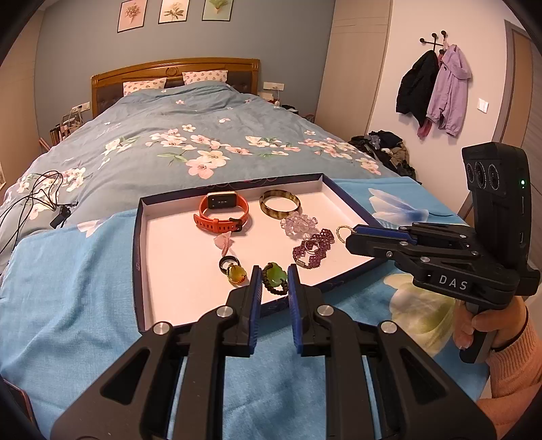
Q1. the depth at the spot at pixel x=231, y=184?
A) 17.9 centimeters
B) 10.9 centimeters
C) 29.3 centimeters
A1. C

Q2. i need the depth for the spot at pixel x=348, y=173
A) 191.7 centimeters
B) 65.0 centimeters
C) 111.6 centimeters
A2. B

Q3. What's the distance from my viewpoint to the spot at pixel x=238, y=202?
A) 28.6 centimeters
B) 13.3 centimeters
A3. A

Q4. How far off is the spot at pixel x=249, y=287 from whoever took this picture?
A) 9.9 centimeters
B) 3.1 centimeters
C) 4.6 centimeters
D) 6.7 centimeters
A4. A

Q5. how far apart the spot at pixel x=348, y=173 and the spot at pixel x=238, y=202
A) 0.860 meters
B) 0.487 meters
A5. B

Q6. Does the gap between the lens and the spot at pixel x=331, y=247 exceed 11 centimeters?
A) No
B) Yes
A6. B

